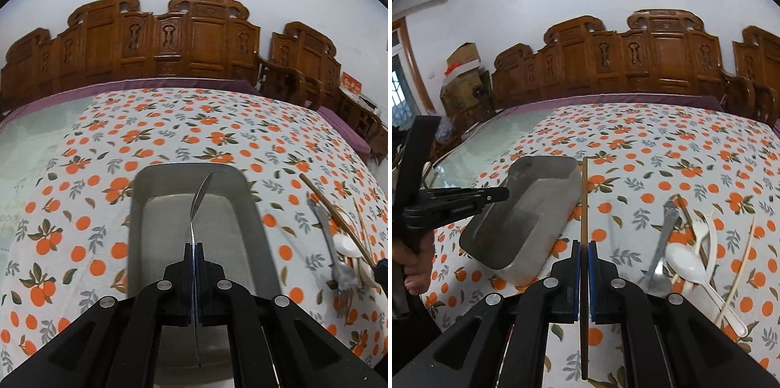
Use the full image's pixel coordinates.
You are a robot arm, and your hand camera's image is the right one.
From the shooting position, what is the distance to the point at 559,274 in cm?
8.4

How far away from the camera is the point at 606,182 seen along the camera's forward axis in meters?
0.32

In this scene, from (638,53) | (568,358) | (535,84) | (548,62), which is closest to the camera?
(568,358)

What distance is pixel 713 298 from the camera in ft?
0.47

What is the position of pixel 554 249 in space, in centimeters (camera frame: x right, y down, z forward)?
(-4.3, 7.5, 24.3)

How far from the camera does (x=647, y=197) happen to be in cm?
27.4

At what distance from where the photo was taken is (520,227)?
28.1 centimetres

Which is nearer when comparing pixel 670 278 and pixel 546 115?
pixel 670 278

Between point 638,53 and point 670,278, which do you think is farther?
point 638,53

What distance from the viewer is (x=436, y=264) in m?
0.26

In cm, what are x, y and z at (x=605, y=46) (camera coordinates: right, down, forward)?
(14.1, -105.2, 100.3)

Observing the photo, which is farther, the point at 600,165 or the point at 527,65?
the point at 527,65

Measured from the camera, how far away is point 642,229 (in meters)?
0.23

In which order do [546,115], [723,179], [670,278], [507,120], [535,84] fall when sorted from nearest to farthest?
[670,278] → [723,179] → [546,115] → [507,120] → [535,84]

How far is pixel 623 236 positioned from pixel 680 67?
120.9 cm

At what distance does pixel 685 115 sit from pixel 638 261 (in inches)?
18.85

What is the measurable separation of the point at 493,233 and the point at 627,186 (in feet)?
0.79

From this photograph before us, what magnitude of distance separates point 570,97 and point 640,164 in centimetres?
121.0

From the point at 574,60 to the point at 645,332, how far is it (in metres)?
1.54

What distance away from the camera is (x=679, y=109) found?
1.657 ft

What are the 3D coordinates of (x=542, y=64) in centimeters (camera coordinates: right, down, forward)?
(-36.1, -111.1, 127.3)

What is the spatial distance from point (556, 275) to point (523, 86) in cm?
183.5

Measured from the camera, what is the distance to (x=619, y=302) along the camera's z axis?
69mm
